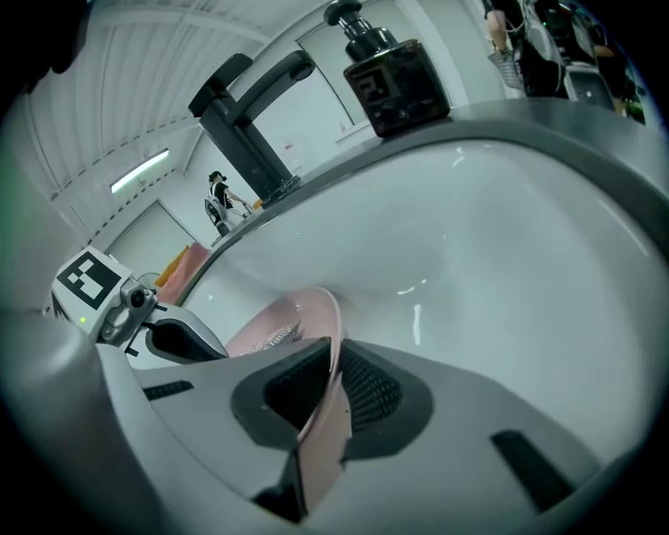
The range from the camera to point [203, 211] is 335.5cm.
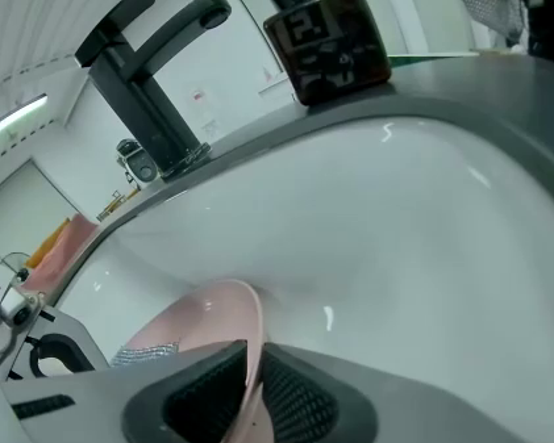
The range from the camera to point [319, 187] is 13.9cm.
